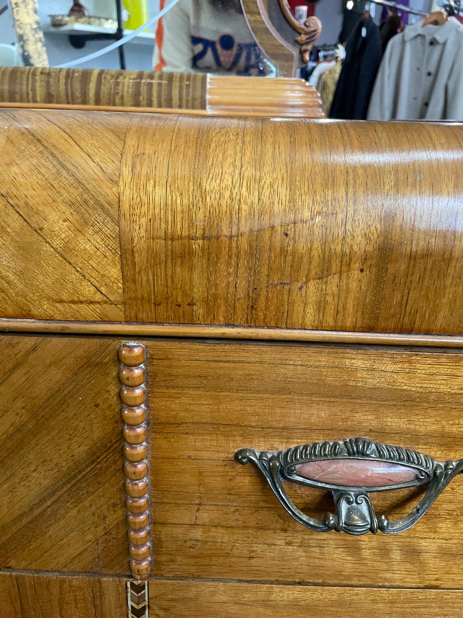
[request] I need the length of the pink bakelite handle insert at (356, 473).
Options: 0.006 m | 0.028 m | 0.013 m | 0.059 m
[reply] 0.059 m
[request] Now find how far the beaded wood trim column at (136, 456) is from the pink bakelite handle insert at (356, 473).
Options: 0.110 m | 0.221 m
[reply] 0.110 m
[request] How far into the scene is the beaded wood trim column at (136, 456), counting from the camera?
Options: 0.273 m | 0.065 m | 0.032 m | 0.133 m
[reply] 0.273 m
[request] Please tell me the depth of the pink bakelite handle insert at (356, 473) as seen from the camera.
Options: 0.171 m | 0.428 m | 0.271 m
[reply] 0.271 m
